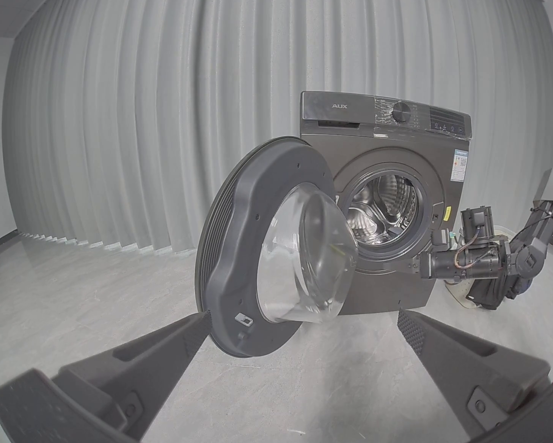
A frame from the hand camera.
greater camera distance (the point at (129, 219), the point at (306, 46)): point at (129, 219)
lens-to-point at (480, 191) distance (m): 0.967
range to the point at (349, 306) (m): 0.741
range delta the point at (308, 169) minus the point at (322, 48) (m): -0.437
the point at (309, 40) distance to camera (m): 0.822
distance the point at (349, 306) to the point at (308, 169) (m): 0.633
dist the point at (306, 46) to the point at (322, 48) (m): 0.098
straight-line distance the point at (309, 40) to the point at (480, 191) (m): 1.531
